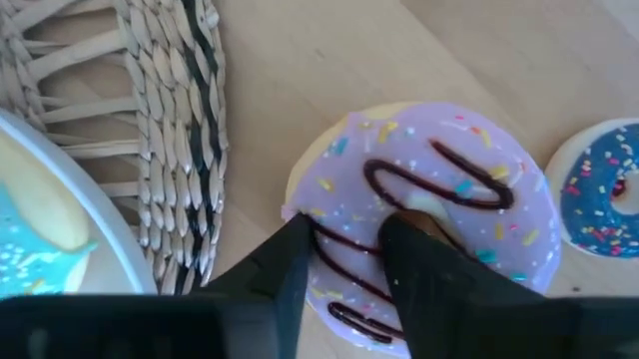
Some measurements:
Looking at the purple-iced donut at (429, 199) and point (512, 82), the one further back is point (512, 82).
The camera's distance to the blue-iced donut at (609, 189) comes out to 10.8 centimetres.
The purple-iced donut at (429, 199) lies at a distance from the blue-iced donut at (609, 189) of about 6.8 centimetres.
